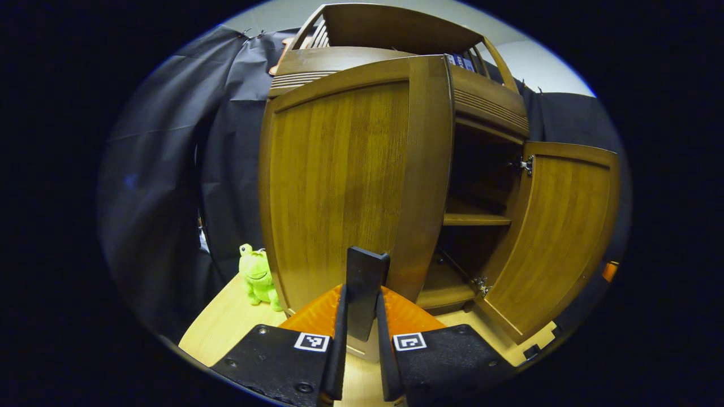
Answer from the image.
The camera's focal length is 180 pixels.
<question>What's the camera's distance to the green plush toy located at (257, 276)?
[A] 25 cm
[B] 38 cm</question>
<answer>B</answer>
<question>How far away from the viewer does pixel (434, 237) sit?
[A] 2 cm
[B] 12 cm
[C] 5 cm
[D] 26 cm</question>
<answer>B</answer>
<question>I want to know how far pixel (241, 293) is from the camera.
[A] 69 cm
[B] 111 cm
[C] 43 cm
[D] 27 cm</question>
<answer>C</answer>
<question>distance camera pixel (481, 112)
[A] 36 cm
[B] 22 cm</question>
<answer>B</answer>
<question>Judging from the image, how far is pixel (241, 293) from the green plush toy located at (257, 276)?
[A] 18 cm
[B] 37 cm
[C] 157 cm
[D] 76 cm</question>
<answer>A</answer>
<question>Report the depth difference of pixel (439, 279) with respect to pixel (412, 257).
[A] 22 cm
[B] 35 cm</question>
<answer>B</answer>
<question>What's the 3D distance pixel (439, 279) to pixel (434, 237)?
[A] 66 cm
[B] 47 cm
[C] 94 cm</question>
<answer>B</answer>
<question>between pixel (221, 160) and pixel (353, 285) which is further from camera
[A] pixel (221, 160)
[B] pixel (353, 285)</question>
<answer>A</answer>
